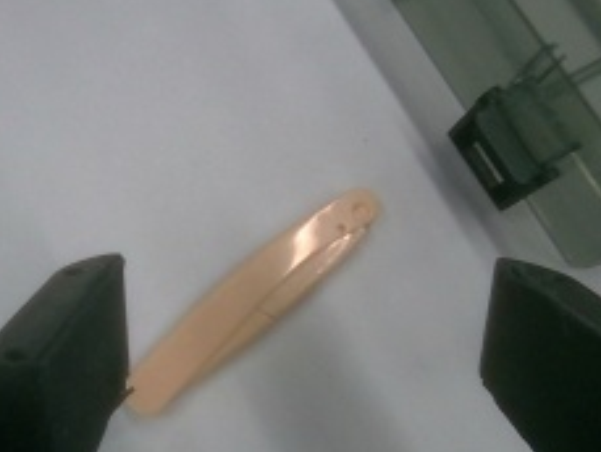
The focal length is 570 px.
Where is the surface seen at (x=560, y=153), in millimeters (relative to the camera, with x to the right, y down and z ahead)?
(59, -16, 136)

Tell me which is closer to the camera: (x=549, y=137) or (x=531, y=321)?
(x=531, y=321)

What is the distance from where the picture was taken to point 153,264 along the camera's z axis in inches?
5.84

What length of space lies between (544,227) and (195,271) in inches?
3.73

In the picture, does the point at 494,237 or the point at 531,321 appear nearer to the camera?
the point at 531,321

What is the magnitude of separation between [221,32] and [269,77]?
0.77 inches

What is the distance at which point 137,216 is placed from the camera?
15.1cm

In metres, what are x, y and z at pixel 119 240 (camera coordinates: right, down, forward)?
(-0.048, 0.004, 0.149)

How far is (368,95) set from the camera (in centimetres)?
17.0

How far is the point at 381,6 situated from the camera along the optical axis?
17.8 cm

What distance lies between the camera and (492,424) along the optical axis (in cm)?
15.1

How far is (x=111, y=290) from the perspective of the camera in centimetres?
8.7

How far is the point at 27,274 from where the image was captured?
0.143 m

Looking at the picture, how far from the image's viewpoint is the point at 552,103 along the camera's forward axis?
0.441ft

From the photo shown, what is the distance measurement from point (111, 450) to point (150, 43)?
4.42 inches

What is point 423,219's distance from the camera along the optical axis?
163 millimetres

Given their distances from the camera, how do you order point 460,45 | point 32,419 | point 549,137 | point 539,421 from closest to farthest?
point 32,419 < point 539,421 < point 549,137 < point 460,45

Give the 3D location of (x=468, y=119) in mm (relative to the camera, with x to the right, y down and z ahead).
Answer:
(44, -28, 154)

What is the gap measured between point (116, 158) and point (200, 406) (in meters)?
0.070

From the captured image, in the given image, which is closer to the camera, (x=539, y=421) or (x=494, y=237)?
(x=539, y=421)

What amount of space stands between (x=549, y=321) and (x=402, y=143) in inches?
3.58

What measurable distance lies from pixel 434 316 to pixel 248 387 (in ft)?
0.175

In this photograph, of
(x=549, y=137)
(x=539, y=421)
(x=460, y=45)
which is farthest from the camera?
(x=460, y=45)
